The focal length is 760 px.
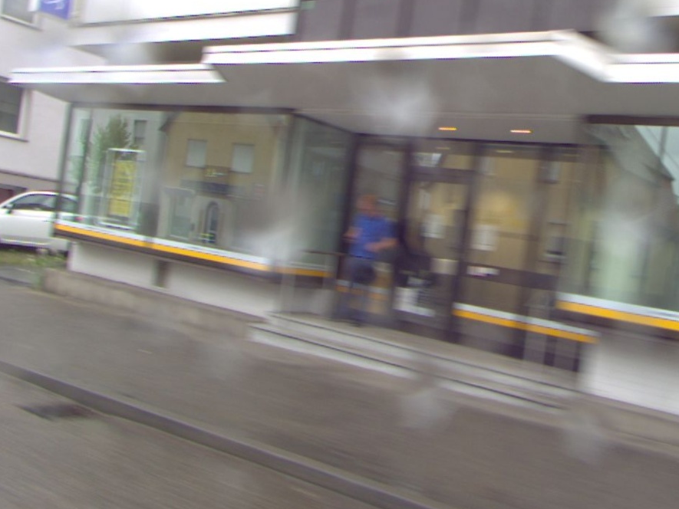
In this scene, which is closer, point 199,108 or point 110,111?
point 199,108

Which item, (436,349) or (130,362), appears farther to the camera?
(436,349)

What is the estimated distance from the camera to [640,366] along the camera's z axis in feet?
23.6

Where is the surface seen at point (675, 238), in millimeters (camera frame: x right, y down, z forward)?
(3682, -174, 7878)

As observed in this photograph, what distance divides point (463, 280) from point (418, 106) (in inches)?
94.9

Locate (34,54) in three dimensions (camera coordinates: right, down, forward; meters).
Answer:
(-7.80, -4.99, 21.21)

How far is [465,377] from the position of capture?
27.4 ft

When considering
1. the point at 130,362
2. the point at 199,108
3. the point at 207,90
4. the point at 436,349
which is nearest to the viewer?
the point at 130,362

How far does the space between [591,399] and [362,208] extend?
13.2 ft

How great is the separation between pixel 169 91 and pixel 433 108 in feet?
14.5

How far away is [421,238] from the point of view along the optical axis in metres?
12.3

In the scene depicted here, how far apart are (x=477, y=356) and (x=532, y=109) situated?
9.73ft

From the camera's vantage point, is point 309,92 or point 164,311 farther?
point 164,311

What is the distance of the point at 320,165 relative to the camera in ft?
36.1

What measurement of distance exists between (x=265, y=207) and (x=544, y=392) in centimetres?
550

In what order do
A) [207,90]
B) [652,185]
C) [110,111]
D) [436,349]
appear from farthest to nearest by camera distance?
1. [110,111]
2. [207,90]
3. [436,349]
4. [652,185]

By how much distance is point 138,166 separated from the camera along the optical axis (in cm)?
1298

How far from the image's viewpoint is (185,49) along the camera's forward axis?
41.2 feet

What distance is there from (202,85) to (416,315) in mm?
4067

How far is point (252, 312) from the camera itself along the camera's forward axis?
1106 cm

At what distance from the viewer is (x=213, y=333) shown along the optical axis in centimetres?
1086

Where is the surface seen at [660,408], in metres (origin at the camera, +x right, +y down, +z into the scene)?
(3.13, 1.46, 7.03)

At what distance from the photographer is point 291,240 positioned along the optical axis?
1076 centimetres
